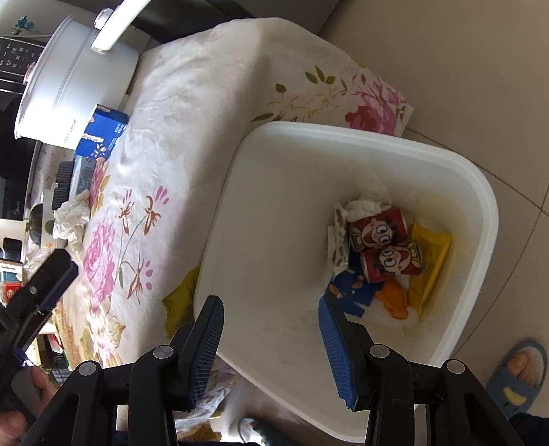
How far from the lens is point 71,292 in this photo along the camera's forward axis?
1.373 feet

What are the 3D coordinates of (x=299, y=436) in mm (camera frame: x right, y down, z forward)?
(54, 447, 420)

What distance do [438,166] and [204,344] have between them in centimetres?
16.2

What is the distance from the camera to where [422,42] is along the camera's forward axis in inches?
13.86

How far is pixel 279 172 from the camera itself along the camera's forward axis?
260 millimetres

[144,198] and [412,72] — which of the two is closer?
[144,198]

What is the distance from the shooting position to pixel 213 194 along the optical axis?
209 mm

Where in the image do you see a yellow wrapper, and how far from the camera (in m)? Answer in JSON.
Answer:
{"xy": [431, 261], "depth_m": 0.312}

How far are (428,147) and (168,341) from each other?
27.5 centimetres

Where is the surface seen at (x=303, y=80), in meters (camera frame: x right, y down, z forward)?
(0.025, -0.123, 0.203)

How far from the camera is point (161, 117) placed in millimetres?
237

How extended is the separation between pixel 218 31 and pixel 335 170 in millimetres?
194

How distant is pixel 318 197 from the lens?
1.085ft

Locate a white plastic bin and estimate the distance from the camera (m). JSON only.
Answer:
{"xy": [459, 175], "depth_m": 0.133}

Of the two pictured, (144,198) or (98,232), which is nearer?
(144,198)

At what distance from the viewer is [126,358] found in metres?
0.225

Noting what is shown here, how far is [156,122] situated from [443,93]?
1.402 ft

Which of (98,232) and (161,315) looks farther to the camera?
(98,232)

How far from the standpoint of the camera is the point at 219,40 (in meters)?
0.201
